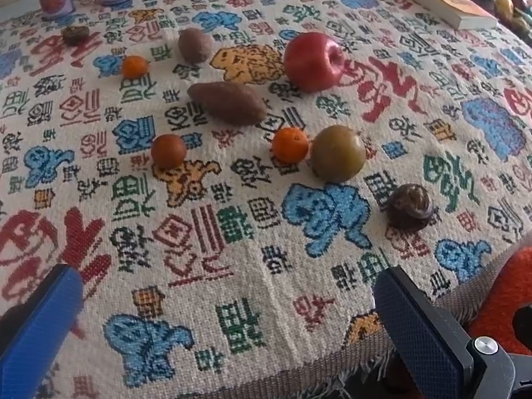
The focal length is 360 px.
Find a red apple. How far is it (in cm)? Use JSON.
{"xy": [313, 60], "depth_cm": 35.2}
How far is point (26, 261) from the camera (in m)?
0.27
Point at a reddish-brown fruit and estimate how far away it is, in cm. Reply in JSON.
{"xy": [167, 150], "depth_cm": 31.4}
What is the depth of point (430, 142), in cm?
33.6
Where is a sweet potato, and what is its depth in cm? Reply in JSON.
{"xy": [226, 102], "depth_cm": 34.1}
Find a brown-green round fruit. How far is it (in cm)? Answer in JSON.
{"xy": [338, 152], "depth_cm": 29.1}
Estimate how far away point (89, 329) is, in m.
0.23
